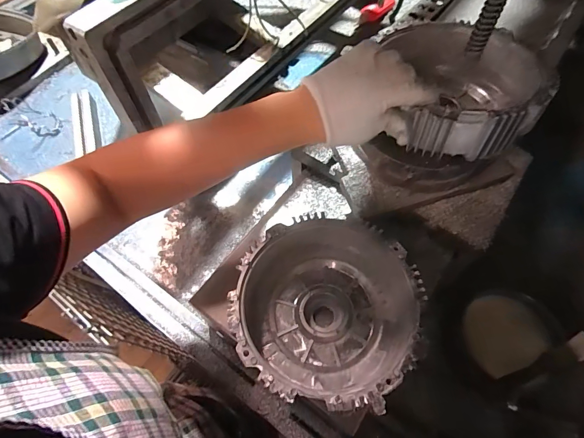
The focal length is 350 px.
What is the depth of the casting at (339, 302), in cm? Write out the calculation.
Endpoints: (328, 217), (328, 410)
True size ~ 21.6 cm
Apparent size = 410 - 217 = 193 px
Distance = focal length * true size / apparent size = 350 * 21.6 / 193 = 39.2 cm
